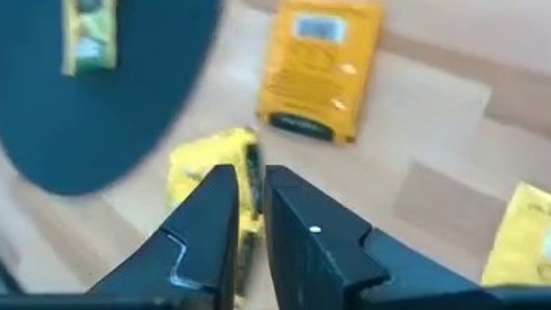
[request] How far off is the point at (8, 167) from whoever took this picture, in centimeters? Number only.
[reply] 48
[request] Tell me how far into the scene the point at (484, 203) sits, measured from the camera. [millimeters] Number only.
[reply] 230
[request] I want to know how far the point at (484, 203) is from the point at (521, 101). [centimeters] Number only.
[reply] 5
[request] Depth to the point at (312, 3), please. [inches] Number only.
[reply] 11
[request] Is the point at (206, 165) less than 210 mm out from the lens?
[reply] Nope.
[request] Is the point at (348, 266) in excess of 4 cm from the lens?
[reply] Yep.
